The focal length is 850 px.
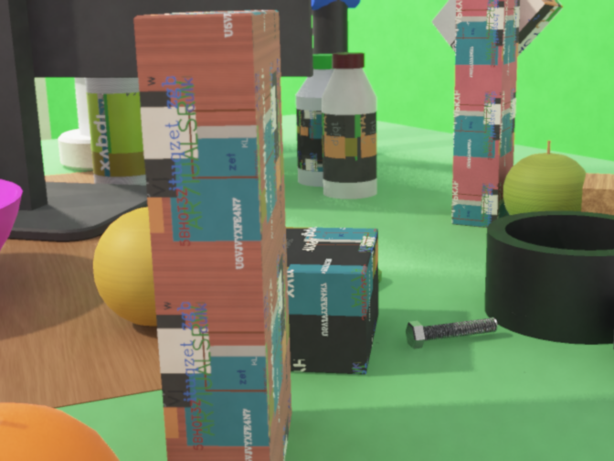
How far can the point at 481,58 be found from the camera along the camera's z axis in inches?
25.11

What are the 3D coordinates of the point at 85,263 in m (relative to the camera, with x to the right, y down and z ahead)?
(-0.157, 0.024, 0.600)

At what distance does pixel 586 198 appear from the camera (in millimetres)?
560

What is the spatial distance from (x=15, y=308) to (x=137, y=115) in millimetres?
343

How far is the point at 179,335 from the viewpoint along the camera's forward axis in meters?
0.27

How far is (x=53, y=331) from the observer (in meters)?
0.47

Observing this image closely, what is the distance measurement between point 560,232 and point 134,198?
0.39m

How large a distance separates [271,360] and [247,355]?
0.068 feet

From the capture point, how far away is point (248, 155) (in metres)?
0.25

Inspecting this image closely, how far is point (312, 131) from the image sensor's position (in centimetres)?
82.2

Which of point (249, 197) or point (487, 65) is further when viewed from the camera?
point (487, 65)

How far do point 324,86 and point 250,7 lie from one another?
0.590ft

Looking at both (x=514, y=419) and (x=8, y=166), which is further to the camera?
(x=8, y=166)

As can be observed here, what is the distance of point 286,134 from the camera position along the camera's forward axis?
3.833 feet

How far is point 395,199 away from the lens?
2.530ft

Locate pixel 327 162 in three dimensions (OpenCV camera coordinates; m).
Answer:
(0.019, -0.063, 0.781)

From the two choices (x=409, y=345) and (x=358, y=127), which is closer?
(x=409, y=345)
